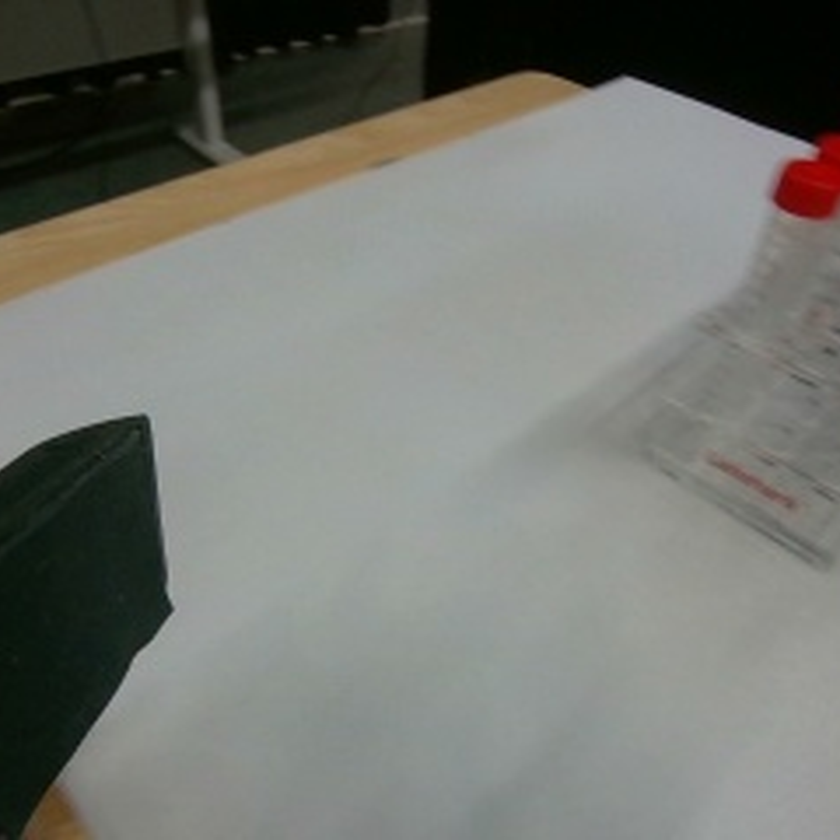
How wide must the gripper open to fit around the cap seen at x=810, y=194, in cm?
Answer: 1.8 cm
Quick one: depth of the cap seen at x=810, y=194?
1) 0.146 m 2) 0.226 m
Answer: 2) 0.226 m
